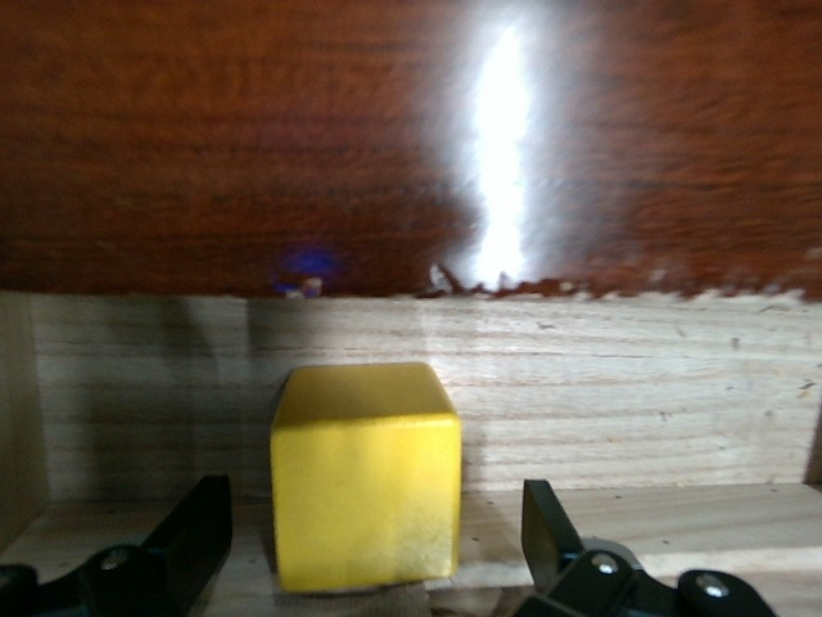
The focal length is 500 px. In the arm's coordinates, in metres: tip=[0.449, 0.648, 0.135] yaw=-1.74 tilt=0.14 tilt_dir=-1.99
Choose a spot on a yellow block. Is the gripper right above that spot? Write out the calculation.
Yellow block: at (364, 436)
Where the gripper would land: (381, 491)
Gap right in the image ~ -0.007 m
Gap up in the image ~ 0.033 m
Image right, in the arm's axes = (cos(yaw), sin(yaw)) = (cos(-1.74), sin(-1.74)) = (-0.168, -0.986)
Image up, in the arm's axes = (-sin(yaw), cos(yaw)) = (0.986, -0.168)
Move = gap right * image right + gap up * image up = -0.007 * (-0.168, -0.986) + 0.033 * (0.986, -0.168) = (0.034, 0.001) m
Target = tip + move = (0.449, 0.648) + (0.034, 0.001) = (0.483, 0.649) m
Length of the move = sqrt(0.034**2 + 0.001**2) = 0.034 m
Lined up (within 0.02 m)? 0.034 >= 0.02, so no
